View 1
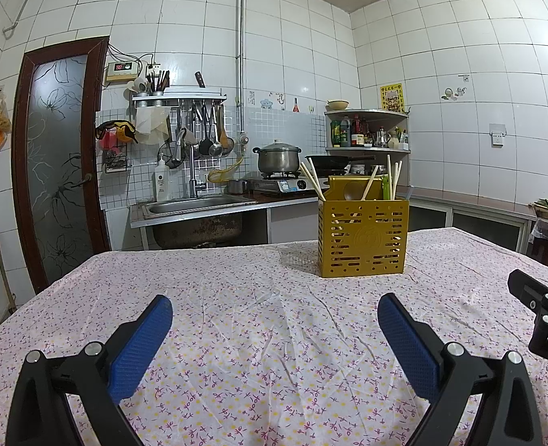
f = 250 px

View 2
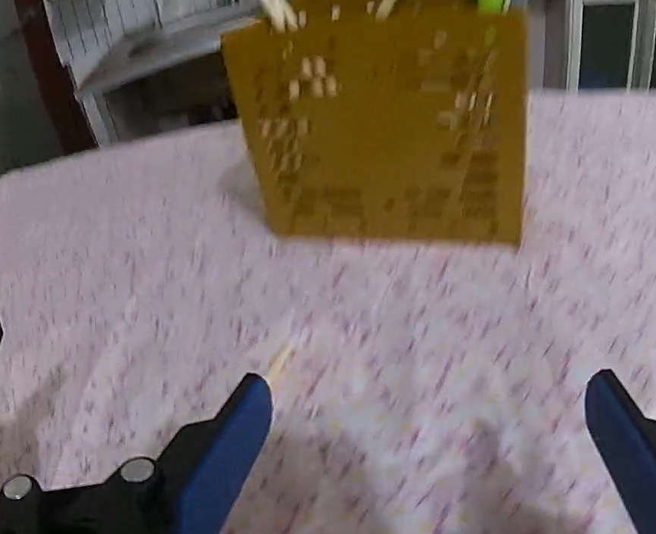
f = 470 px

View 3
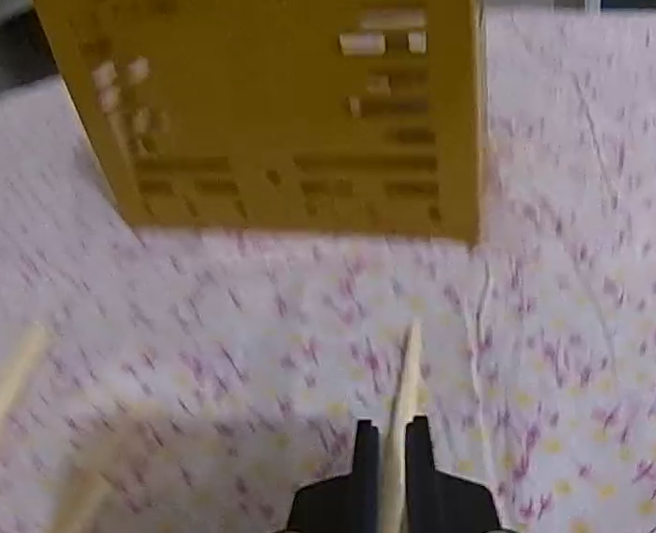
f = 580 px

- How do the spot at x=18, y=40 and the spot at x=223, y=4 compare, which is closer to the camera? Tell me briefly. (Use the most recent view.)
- The spot at x=223, y=4.
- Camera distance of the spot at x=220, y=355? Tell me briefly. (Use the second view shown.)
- 227 millimeters from the camera.
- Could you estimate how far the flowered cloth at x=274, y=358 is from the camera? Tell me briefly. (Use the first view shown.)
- About 225 millimeters from the camera.
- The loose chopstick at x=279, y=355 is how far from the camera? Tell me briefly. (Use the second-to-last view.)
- It's about 219 millimeters away.
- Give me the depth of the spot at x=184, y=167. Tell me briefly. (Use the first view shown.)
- Approximately 1439 millimeters.
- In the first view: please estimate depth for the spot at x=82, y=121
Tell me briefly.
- I'd say 1055 millimeters.
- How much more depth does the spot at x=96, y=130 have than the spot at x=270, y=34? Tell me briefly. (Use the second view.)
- It's 1187 millimeters deeper.
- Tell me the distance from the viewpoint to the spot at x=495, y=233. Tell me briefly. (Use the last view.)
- Approximately 202 millimeters.
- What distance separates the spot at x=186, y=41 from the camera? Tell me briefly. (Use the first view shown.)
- Approximately 1276 millimeters.
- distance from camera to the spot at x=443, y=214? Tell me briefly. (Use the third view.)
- 198 millimeters, roughly.
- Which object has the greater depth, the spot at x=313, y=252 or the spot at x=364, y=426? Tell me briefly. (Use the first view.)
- That's the spot at x=313, y=252.
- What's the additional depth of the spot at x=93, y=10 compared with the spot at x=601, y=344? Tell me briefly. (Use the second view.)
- It's 975 millimeters deeper.
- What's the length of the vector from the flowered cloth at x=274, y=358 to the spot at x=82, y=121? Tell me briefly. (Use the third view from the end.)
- Roughly 1584 millimeters.
